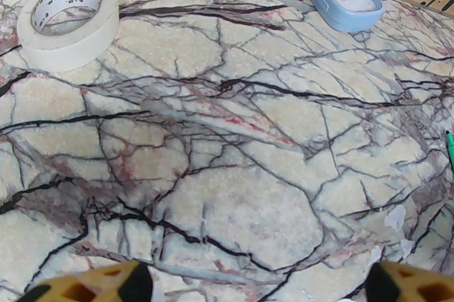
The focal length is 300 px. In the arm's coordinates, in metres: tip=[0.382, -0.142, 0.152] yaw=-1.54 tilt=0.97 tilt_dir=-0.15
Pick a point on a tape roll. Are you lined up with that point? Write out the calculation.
Tape roll: pixel (67, 51)
Spot straight below the gripper: (198, 271)
Gap right in the image ≈ -0.139 m
Gap up in the image ≈ 0.165 m
Image right, in the arm's axes = (cos(yaw), sin(yaw)) = (cos(-1.54), sin(-1.54)) = (0.031, -1.000)
Image up, in the arm's axes = (-sin(yaw), cos(yaw)) = (1.000, 0.031)
Move = gap right × image right + gap up × image up = -0.139 × (0.031, -1.000) + 0.165 × (1.000, 0.031) = (0.161, 0.144) m
Target = tip + move = (0.382, -0.142) + (0.161, 0.144) = (0.543, 0.002) m
Length of the move = √(0.161² + 0.144²) = 0.216 m
Lined up (within 0.02 m)? 0.216 ≥ 0.02, so no
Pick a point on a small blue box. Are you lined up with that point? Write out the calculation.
Small blue box: pixel (347, 4)
Spot straight below the gripper: (198, 271)
Gap right in the image ≈ 0.164 m
Gap up in the image ≈ 0.314 m
Image right, in the arm's axes = (cos(yaw), sin(yaw)) = (cos(-1.54), sin(-1.54)) = (0.031, -1.000)
Image up, in the arm's axes = (-sin(yaw), cos(yaw)) = (1.000, 0.031)
Move = gap right × image right + gap up × image up = 0.164 × (0.031, -1.000) + 0.314 × (1.000, 0.031) = (0.319, -0.154) m
Target = tip + move = (0.382, -0.142) + (0.319, -0.154) = (0.701, -0.296) m
Length of the move = √(0.319² + (-0.154)²) = 0.354 m
Lined up (within 0.02 m)? 0.354 ≥ 0.02, so no
